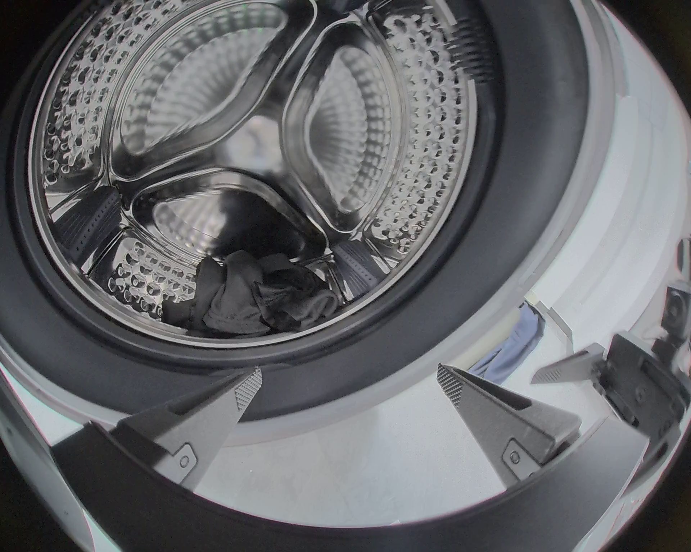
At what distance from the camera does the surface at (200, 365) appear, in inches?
Around 5.0 in
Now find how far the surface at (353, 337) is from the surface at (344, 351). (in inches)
Around 0.7 in
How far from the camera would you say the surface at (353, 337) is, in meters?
Around 0.179 m
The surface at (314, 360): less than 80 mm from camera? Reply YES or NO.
NO
